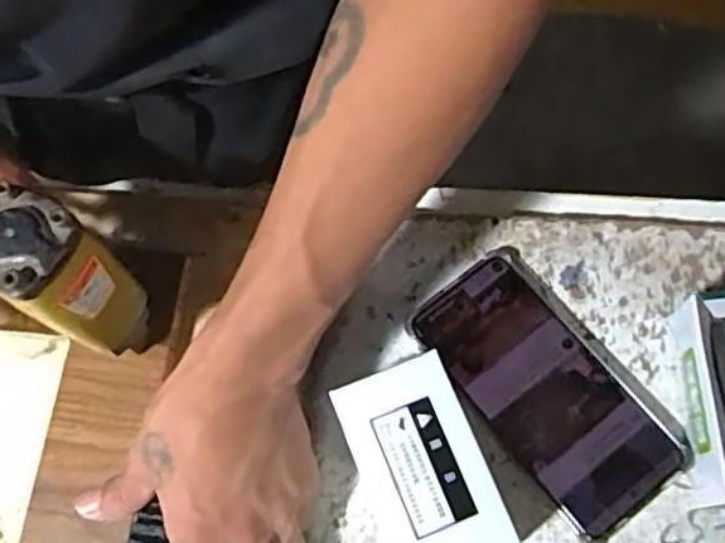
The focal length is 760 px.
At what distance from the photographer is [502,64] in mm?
295

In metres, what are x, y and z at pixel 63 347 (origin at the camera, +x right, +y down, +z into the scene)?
(-0.184, 0.047, 0.479)

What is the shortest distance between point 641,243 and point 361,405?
0.21 metres

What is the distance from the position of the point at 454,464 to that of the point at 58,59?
0.844ft

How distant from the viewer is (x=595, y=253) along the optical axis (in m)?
0.47

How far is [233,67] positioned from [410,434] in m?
0.20

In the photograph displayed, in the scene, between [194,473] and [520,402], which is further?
[520,402]

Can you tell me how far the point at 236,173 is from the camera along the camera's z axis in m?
0.46

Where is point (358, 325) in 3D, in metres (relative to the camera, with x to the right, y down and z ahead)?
(-0.002, 0.033, 0.465)

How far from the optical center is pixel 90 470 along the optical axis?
432 millimetres

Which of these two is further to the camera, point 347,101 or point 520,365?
point 520,365

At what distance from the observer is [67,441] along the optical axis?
1.448ft

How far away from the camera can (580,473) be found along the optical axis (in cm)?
40.7

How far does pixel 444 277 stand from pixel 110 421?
214 millimetres

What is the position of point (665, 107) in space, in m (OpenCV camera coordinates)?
(0.610, -0.329, 1.505)

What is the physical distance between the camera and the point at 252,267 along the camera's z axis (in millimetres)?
341

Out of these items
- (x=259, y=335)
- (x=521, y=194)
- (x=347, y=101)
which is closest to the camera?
(x=347, y=101)

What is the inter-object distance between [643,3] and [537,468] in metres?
1.49

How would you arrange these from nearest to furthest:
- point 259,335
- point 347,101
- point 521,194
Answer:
point 347,101, point 259,335, point 521,194

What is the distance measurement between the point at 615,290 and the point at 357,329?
16.0 cm

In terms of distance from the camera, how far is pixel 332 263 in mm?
342

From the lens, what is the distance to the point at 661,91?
1529mm
